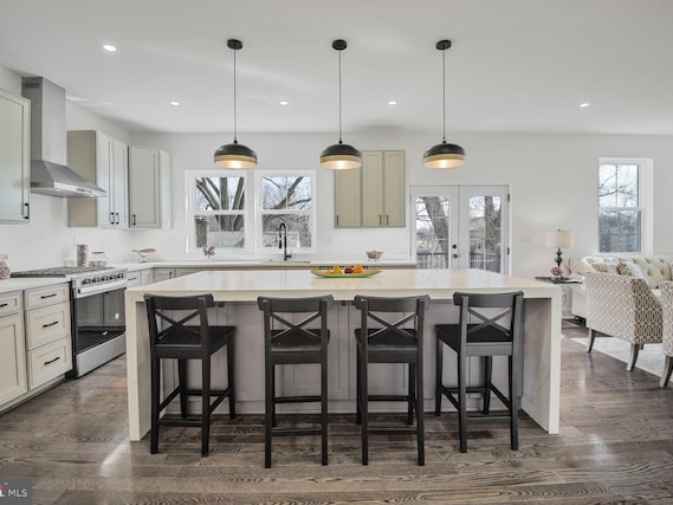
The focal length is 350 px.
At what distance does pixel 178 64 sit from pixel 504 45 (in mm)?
2773

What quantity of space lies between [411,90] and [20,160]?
3.66 metres

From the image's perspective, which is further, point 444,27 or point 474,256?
point 474,256

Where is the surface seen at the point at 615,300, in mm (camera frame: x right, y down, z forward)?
(2667, 463, 3452)

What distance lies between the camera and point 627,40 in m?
2.88

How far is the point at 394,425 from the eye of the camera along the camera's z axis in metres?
2.35

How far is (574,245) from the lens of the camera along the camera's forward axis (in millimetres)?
5470

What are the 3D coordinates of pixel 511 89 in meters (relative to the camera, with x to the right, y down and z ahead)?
(1.83, -1.71, 3.75)

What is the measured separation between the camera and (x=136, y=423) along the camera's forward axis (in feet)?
7.09

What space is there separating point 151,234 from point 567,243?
5.87 metres

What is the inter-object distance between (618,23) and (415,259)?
3.39 metres

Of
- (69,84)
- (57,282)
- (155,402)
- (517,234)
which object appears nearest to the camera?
(155,402)

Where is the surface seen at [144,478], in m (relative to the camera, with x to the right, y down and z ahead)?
(-1.01, 1.18, 1.84)

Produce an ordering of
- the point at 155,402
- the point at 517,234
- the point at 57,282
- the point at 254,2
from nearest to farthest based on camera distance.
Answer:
1. the point at 155,402
2. the point at 254,2
3. the point at 57,282
4. the point at 517,234

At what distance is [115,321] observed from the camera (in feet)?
12.1

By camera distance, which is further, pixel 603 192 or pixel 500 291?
pixel 603 192

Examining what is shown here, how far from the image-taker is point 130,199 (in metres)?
4.53

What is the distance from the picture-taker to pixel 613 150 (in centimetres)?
550

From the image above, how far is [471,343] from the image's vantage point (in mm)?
2030

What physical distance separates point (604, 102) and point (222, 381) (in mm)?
4996

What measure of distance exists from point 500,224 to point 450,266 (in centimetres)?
101

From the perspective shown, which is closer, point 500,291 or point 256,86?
point 500,291

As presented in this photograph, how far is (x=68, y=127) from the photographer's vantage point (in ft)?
12.8
